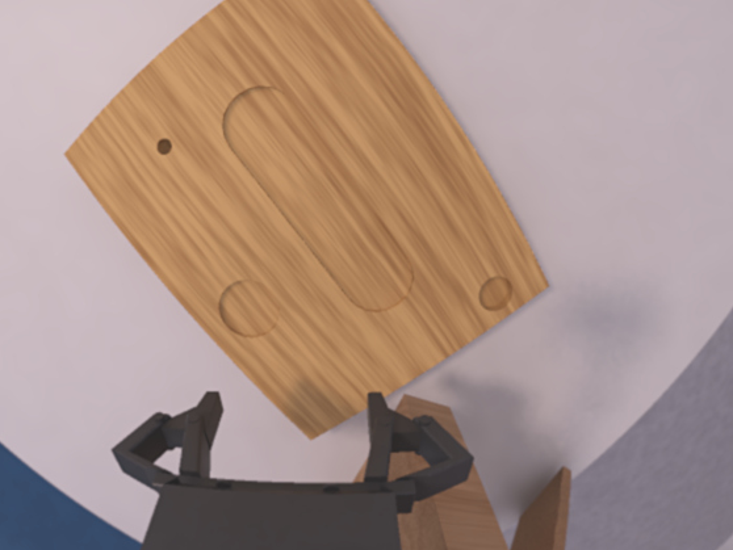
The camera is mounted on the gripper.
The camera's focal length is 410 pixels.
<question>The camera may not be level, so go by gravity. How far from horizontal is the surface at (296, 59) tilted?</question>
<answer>0 deg.</answer>
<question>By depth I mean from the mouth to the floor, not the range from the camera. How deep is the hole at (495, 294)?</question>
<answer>0.3 in.</answer>
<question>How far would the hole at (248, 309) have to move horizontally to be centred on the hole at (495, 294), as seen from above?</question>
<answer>5.1 in.</answer>
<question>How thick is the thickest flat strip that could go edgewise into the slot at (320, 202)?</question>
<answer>1.4 in.</answer>
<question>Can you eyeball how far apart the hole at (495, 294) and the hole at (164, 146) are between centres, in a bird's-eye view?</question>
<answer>7.2 in.</answer>
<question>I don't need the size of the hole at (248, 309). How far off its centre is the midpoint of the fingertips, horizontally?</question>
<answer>1.3 in.</answer>
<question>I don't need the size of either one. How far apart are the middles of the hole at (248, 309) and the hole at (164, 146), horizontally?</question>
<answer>3.6 in.</answer>
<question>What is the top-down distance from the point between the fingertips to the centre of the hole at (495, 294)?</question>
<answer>4.2 in.</answer>
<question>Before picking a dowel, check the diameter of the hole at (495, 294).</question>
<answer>0.8 in.</answer>
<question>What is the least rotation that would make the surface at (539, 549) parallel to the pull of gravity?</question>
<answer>35 deg.</answer>
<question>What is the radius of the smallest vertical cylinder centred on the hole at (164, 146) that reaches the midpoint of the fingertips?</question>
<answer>4.9 in.</answer>
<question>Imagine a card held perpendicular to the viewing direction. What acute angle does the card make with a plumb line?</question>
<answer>72 deg.</answer>
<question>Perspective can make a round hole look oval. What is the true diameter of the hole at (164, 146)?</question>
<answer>0.3 in.</answer>
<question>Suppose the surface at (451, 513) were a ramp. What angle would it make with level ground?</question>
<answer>90 deg.</answer>
